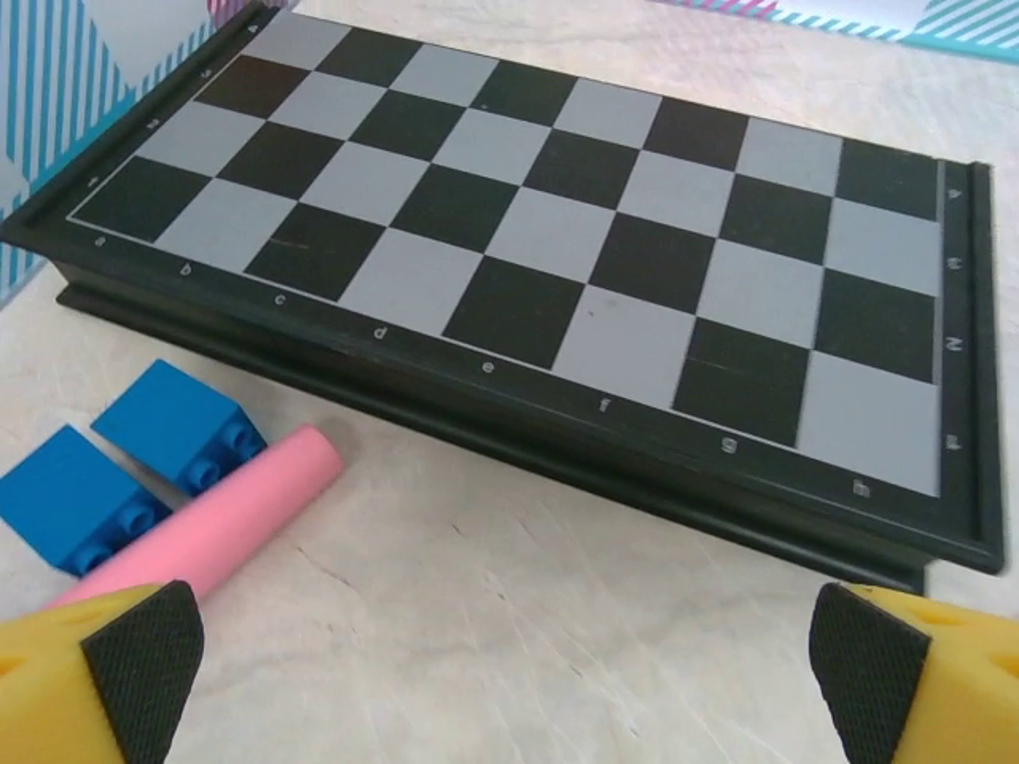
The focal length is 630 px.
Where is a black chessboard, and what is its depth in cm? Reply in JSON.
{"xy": [558, 239], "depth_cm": 23.6}
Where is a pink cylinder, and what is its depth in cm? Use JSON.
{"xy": [207, 518], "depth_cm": 19.3}
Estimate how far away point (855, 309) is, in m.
0.22
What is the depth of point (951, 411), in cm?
19.7
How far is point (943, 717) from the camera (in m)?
0.07
